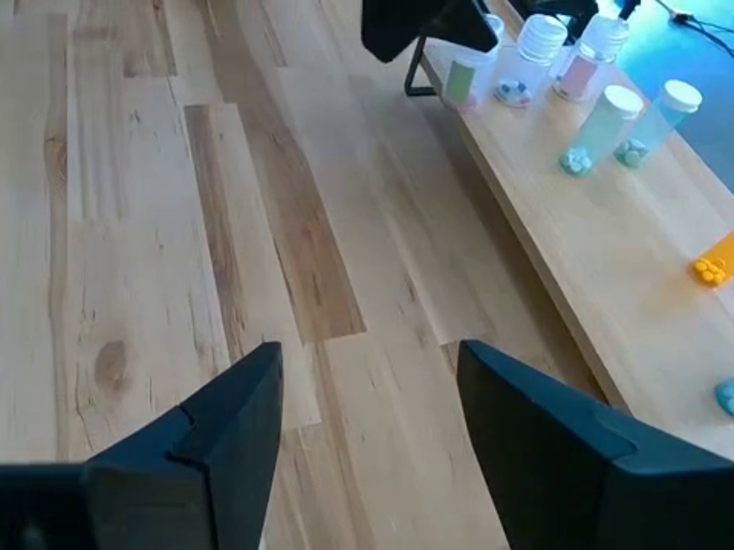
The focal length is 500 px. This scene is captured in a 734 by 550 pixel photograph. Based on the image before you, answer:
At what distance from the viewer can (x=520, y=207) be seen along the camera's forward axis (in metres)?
0.350

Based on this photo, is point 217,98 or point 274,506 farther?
point 217,98

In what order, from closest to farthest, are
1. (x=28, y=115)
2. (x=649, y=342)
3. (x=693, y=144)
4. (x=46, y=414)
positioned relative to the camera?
(x=46, y=414) < (x=649, y=342) < (x=28, y=115) < (x=693, y=144)

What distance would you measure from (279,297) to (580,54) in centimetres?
31.1

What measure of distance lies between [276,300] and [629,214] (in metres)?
0.260

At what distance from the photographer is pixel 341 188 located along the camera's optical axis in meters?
0.386

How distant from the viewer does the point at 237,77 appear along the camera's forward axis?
434 millimetres

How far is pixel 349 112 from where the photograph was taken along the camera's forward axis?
439mm

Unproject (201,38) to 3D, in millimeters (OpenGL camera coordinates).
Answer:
(-157, 223, -454)

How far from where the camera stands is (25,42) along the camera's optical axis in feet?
1.316

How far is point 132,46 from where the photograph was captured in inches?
16.81

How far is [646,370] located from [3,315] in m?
0.374

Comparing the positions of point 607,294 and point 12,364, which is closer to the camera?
point 12,364

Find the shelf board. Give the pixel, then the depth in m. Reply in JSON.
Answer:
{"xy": [630, 262], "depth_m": 0.343}

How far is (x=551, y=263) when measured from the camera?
0.326 m

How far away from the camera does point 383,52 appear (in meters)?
0.272

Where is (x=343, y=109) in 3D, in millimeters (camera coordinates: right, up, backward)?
(-22, 148, -440)

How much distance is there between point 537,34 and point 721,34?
3189mm
